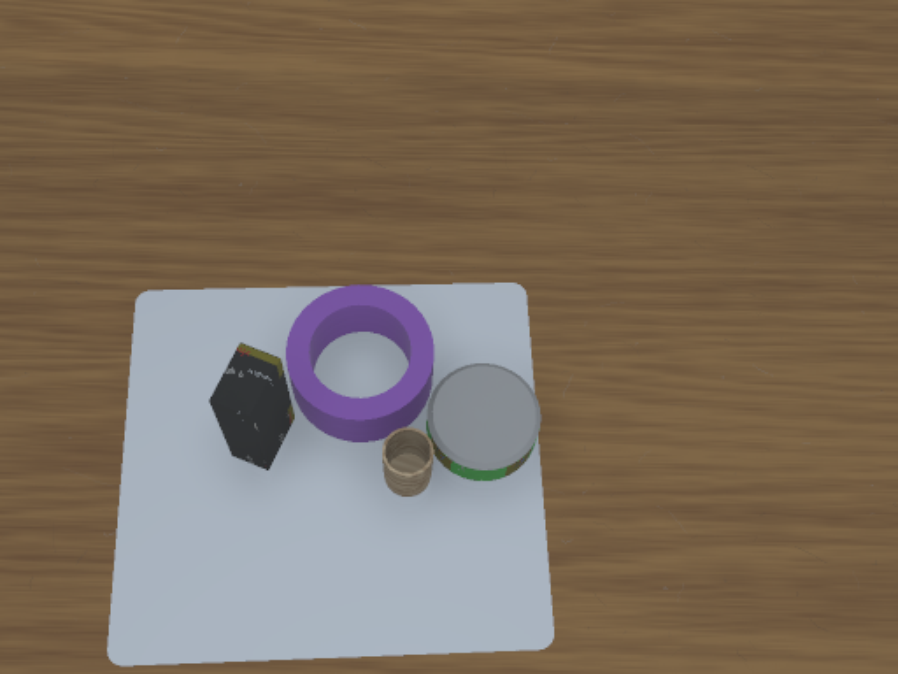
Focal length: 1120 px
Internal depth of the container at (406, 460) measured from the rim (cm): 5.0 centimetres
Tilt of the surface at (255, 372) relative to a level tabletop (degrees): 0°
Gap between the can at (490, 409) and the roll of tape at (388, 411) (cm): 0.5 centimetres
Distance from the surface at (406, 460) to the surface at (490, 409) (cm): 7.6 centimetres
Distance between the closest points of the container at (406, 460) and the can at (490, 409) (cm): 0.6 centimetres
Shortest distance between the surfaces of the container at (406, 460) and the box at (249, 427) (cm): 7.9 centimetres
